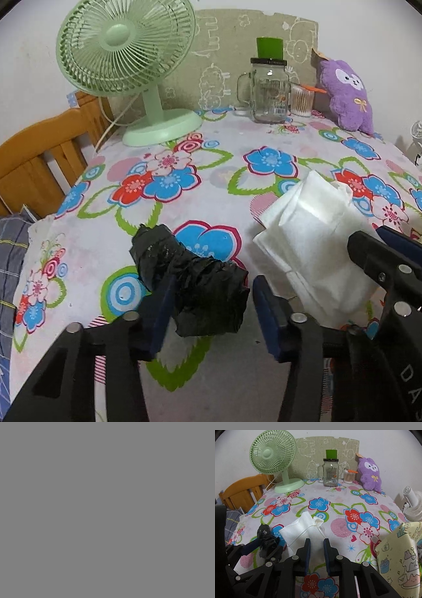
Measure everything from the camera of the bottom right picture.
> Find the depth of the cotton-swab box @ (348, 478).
Somewhere near 43 cm.
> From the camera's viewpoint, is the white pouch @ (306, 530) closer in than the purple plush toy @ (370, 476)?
Yes
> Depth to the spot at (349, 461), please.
43 cm.
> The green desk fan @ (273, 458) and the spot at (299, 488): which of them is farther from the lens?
It's the spot at (299, 488).
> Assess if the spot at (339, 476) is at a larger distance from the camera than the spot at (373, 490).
Yes
